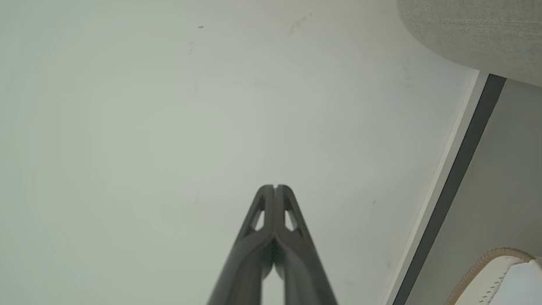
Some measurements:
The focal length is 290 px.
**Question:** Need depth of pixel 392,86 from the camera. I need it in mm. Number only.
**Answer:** 557

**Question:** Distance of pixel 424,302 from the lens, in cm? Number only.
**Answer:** 72.8

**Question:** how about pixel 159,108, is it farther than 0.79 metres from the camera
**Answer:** No.

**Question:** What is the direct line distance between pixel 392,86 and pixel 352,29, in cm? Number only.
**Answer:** 13.7

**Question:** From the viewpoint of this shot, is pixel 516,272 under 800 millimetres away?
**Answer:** Yes.

